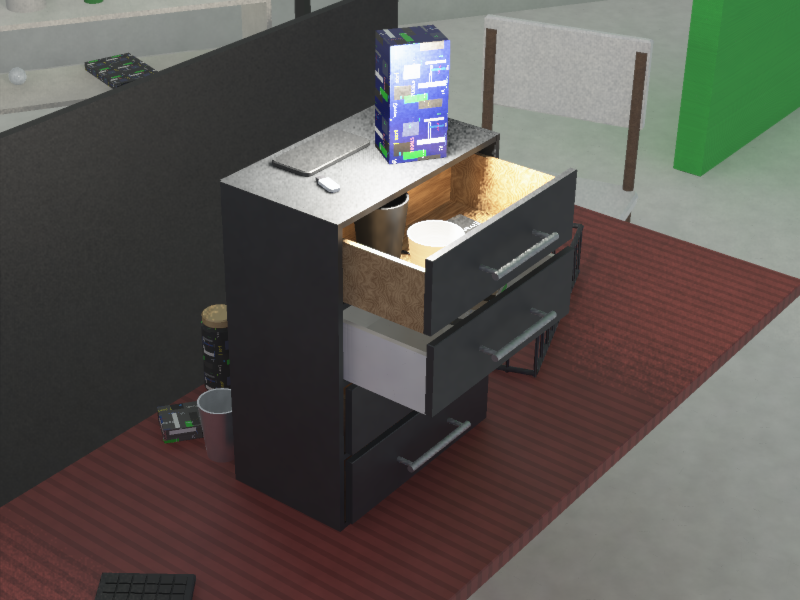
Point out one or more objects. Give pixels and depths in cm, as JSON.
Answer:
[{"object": "jar", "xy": [215, 347], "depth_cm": 238.2}, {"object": "box", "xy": [180, 422], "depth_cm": 231.9}]

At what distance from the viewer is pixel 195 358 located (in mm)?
3006

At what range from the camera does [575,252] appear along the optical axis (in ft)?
8.978

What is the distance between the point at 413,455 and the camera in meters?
2.212

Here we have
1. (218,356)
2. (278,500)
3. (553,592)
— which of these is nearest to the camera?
(278,500)

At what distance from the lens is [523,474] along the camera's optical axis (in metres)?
2.258

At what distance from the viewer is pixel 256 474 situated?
219.9 centimetres

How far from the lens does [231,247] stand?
2025mm

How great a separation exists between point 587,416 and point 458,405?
0.814 ft

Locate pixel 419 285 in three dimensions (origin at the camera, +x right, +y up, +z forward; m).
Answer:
(0.025, 0.018, 1.855)

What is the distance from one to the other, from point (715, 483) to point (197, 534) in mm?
1610

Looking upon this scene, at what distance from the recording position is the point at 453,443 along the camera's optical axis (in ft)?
7.564

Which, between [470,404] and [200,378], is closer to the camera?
[470,404]

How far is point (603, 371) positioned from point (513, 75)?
130.9cm

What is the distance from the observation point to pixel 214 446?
225.5 centimetres

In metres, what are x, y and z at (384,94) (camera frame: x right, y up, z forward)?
(-0.021, 0.283, 2.011)

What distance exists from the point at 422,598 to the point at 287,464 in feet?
0.956

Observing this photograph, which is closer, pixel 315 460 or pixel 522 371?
pixel 315 460
